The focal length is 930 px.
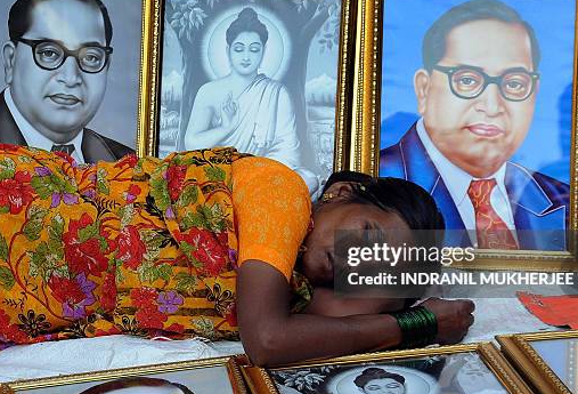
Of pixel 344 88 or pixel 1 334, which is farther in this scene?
pixel 344 88

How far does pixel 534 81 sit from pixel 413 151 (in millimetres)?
431

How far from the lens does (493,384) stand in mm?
1825

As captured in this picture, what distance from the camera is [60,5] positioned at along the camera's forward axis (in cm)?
315

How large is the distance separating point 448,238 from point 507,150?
0.34 m

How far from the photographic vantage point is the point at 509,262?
9.21 ft

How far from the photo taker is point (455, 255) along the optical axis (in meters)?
2.69

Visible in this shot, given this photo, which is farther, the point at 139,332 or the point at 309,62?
the point at 309,62

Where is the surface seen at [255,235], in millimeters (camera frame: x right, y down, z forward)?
(-71, 83, 1998)

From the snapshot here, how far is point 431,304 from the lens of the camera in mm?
2141

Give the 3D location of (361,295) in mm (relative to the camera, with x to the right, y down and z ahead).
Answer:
(163, 219, 2088)

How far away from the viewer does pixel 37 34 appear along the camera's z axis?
10.3 feet

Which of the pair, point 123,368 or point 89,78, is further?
point 89,78

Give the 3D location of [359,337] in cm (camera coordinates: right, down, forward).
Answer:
(15, 30, 197)

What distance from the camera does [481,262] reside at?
2778 mm

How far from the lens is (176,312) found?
2212 millimetres

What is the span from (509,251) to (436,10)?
2.61 feet

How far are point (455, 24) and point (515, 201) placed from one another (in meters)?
0.59

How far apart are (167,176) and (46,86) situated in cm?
111

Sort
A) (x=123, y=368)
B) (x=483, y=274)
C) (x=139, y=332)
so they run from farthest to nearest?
(x=483, y=274)
(x=139, y=332)
(x=123, y=368)

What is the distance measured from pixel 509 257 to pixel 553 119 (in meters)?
0.46

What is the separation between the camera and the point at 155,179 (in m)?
2.21

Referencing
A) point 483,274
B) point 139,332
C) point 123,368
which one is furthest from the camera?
point 483,274
